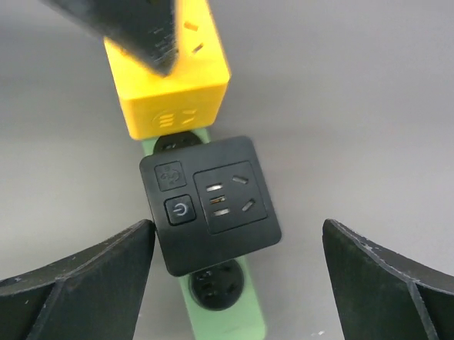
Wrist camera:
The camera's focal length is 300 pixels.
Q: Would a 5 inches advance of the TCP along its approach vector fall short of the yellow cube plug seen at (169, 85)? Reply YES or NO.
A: NO
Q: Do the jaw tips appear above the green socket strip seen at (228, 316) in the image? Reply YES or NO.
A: YES.
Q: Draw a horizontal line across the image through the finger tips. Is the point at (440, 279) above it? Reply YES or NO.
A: NO.
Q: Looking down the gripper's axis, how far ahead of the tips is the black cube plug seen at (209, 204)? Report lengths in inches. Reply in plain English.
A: Around 0.2 inches to go.
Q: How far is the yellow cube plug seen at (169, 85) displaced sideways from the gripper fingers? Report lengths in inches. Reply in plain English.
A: For the yellow cube plug seen at (169, 85): 1.4 inches left.
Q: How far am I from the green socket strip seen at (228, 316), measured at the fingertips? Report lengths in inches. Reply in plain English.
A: Around 4.0 inches to the green socket strip seen at (228, 316).
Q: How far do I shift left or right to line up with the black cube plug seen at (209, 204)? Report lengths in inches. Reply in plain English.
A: From here, 0.5 inches left.
